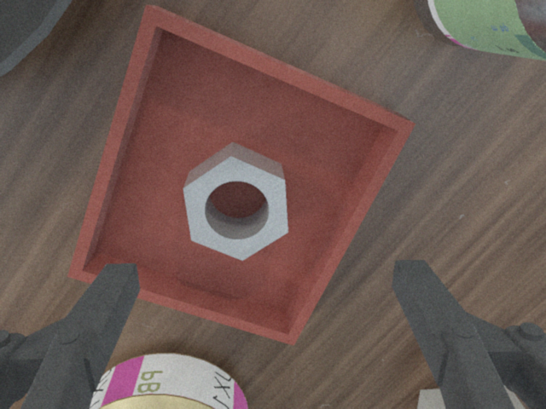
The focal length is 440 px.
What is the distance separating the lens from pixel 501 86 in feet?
0.592

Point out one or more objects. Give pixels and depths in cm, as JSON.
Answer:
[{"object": "nut", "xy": [227, 227], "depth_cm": 18.3}, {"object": "tray", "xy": [192, 124], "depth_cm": 17.7}]

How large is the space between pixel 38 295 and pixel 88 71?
0.358 ft

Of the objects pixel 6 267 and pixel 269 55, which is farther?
pixel 6 267

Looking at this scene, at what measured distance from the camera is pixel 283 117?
17.8 cm

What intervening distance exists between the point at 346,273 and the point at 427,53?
4.10 inches

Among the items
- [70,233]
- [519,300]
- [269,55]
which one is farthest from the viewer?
[519,300]

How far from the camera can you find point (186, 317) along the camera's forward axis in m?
0.218

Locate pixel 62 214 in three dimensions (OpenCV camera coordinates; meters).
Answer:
(-0.092, 0.004, 0.193)

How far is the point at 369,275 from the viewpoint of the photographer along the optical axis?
214 millimetres

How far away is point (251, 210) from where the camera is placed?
19.3cm

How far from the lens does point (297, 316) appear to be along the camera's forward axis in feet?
0.651

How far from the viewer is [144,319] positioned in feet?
0.711

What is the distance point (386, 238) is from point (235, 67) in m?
0.103

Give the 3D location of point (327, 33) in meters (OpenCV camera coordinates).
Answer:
(0.021, -0.066, 0.169)

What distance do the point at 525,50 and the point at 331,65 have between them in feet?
0.241

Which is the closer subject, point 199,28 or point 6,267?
point 199,28

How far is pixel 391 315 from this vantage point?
0.224m
